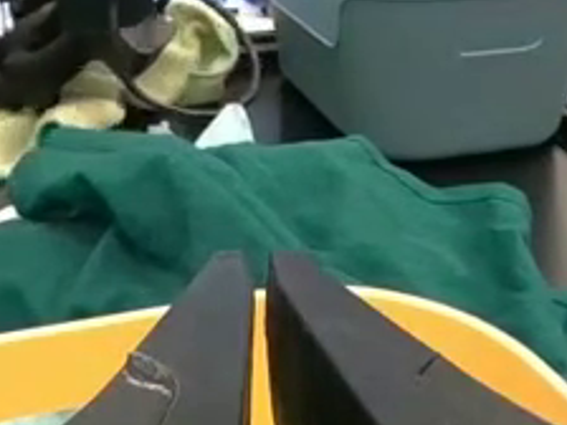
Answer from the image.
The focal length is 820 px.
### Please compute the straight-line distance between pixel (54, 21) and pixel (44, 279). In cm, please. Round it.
23

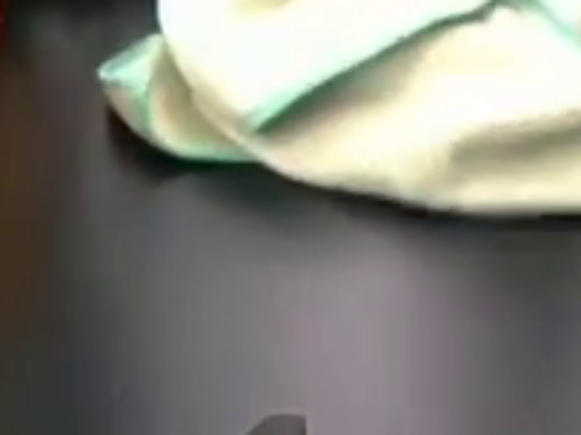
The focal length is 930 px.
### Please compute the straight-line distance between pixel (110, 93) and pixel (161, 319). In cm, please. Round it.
12

